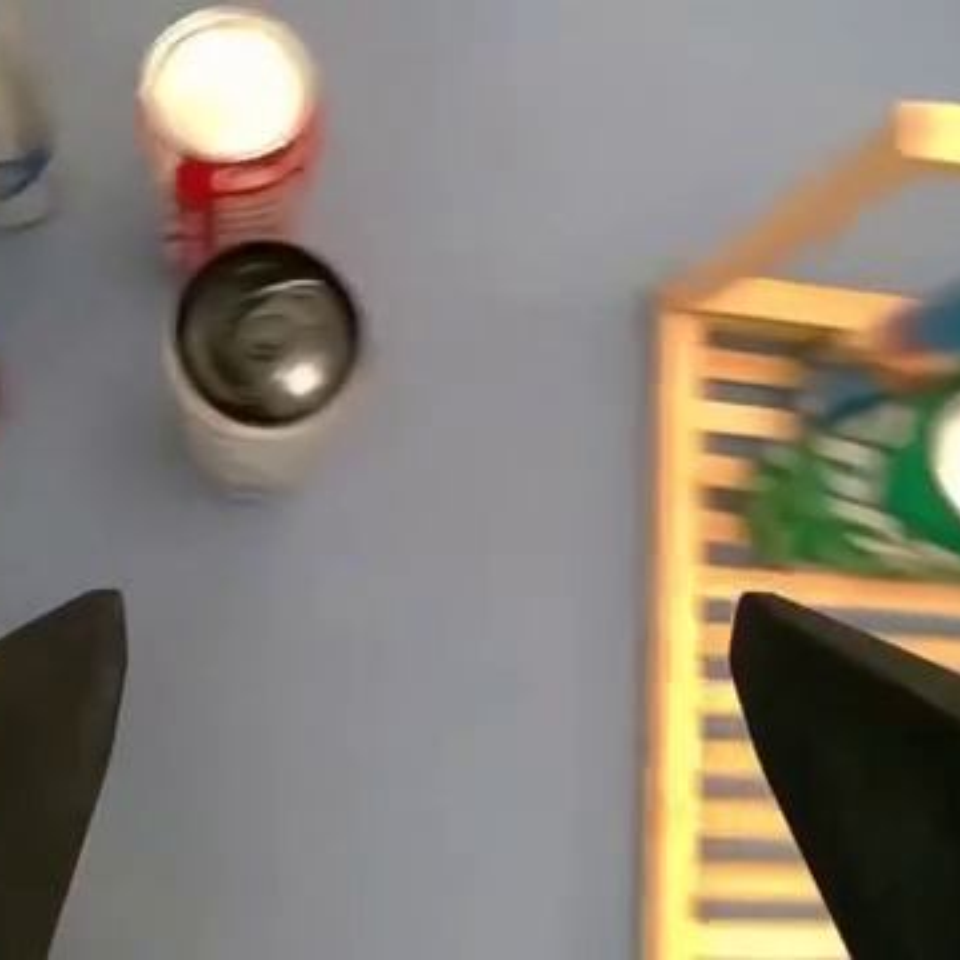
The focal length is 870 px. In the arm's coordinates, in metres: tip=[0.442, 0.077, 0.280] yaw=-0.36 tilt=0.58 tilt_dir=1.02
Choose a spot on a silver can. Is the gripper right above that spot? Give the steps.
Silver can: at (268, 337)
Where the gripper would land: (301, 659)
Error right in the image ≈ -0.021 m
Error up in the image ≈ 0.085 m
Image right, in the arm's axes = (cos(yaw), sin(yaw)) = (cos(-0.36), sin(-0.36)) = (0.936, -0.352)
Image up, in the arm's axes = (-sin(yaw), cos(yaw)) = (0.352, 0.936)
Move = error right × image right + error up × image up = -0.021 × (0.936, -0.352) + 0.085 × (0.352, 0.936) = (0.010, 0.087) m
New position = tip + move = (0.442, 0.077) + (0.010, 0.087) = (0.452, 0.164) m
Length of the move = √(0.010² + 0.087²) = 0.088 m
Lined up (within 0.02 m)? 0.088 ≥ 0.02, so no
